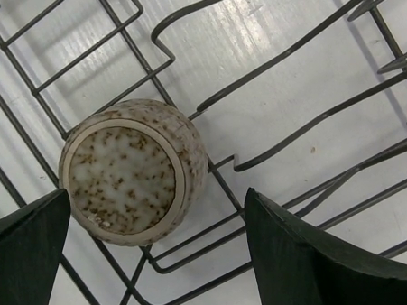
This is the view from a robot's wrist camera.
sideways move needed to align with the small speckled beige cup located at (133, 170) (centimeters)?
1.0 cm left

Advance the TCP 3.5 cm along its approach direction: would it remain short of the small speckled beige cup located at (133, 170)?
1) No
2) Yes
1

